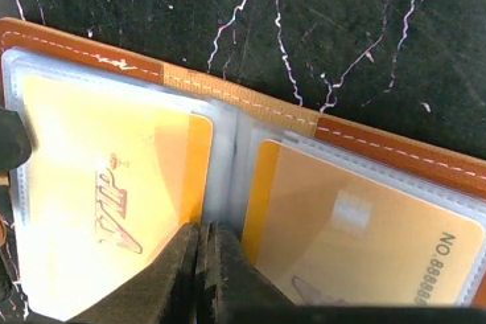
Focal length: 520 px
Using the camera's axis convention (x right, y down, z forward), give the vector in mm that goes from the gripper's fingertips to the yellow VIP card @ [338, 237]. (34, -1, -26)
